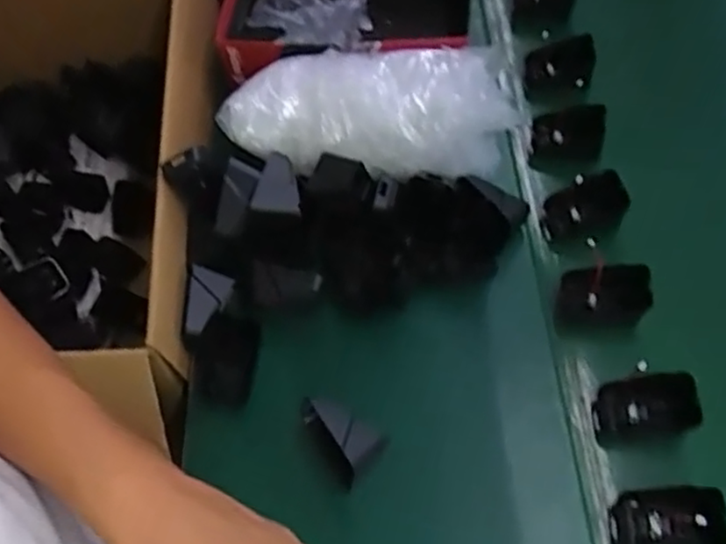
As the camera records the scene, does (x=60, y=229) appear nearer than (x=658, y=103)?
Yes

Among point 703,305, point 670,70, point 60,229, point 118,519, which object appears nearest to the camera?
point 118,519

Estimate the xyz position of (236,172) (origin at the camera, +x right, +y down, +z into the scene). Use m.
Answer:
(-0.103, -0.081, 0.567)

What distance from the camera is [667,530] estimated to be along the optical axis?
1.606ft

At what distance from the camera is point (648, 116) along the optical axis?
119.7 cm

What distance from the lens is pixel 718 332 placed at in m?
1.582

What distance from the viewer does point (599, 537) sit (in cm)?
49.7

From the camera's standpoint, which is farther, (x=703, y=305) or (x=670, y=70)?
(x=703, y=305)

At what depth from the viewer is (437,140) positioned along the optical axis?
602mm

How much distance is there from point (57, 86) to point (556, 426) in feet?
2.434

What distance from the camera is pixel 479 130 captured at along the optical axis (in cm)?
60.2

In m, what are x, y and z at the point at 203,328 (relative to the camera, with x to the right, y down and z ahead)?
(-0.127, 0.045, 0.556)

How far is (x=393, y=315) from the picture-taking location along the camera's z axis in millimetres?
583

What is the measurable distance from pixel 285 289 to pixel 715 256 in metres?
1.266

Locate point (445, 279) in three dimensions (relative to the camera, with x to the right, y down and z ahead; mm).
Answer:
(71, 6, 592)

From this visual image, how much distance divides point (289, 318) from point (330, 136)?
0.516ft

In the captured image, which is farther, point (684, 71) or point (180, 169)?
point (684, 71)

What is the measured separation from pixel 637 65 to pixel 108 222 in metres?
0.831

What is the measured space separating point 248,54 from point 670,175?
987 mm

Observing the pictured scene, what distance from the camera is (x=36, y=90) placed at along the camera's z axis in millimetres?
893

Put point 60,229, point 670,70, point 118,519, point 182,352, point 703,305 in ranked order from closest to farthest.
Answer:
point 118,519, point 182,352, point 60,229, point 670,70, point 703,305

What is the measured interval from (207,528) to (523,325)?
359mm

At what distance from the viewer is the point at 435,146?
607mm
